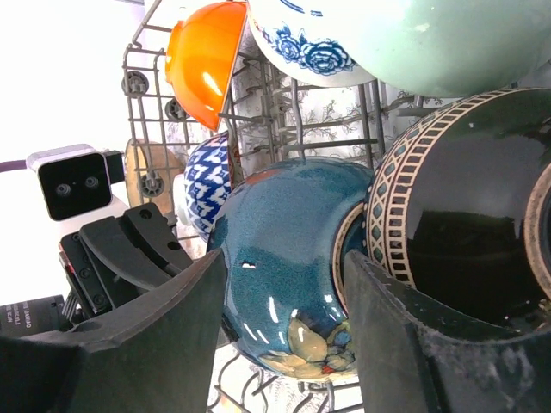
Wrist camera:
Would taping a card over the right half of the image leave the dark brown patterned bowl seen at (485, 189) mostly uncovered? no
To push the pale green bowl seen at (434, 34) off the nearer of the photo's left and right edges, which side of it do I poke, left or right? left
